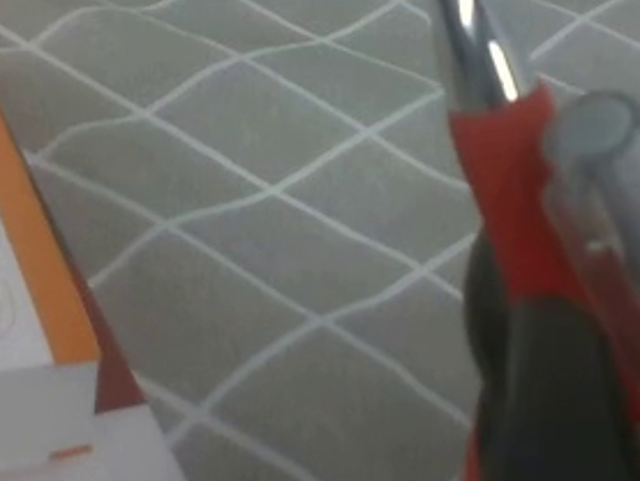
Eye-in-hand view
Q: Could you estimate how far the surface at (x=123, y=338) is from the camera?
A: Roughly 31.6 cm from the viewpoint.
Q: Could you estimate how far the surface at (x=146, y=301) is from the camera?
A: Roughly 32.8 cm from the viewpoint.
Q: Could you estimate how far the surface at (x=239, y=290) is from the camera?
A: Roughly 33.5 cm from the viewpoint.
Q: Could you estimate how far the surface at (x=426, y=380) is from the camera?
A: Roughly 31.6 cm from the viewpoint.
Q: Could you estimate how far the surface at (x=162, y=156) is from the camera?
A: Roughly 38.2 cm from the viewpoint.
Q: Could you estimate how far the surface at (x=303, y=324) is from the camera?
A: Roughly 32.7 cm from the viewpoint.
